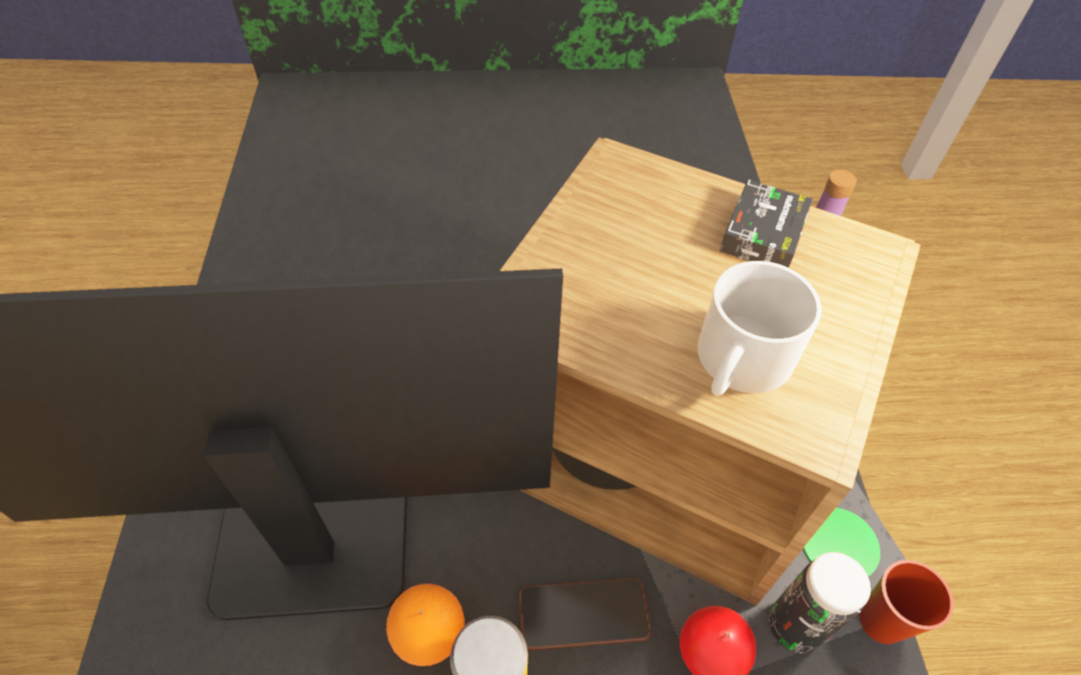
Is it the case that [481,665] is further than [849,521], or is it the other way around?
[849,521]

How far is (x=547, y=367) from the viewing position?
0.617m

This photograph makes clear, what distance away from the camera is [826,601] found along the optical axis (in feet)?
2.296

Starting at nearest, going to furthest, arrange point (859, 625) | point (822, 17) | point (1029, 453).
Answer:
point (859, 625)
point (1029, 453)
point (822, 17)

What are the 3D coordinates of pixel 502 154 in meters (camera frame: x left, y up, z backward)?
(0.067, 0.327, -1.317)

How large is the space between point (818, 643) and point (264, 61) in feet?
4.476

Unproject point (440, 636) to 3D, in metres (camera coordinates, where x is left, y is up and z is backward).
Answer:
(0.103, -0.307, -0.755)

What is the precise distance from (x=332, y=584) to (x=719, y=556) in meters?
0.449

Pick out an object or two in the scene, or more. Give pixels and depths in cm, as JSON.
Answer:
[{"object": "monitor", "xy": [281, 416], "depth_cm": 64.6}, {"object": "phone", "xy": [583, 613], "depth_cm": 82.8}]

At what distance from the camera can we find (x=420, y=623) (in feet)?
2.475

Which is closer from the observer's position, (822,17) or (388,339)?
(388,339)

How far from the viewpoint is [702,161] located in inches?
51.80

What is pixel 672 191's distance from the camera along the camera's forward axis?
31.92 inches

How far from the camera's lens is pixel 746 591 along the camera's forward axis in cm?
84.1

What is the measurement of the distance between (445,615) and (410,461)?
0.172m

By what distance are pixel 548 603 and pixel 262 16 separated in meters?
1.164

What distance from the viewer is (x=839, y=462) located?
613 mm

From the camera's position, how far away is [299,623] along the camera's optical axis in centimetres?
82.5
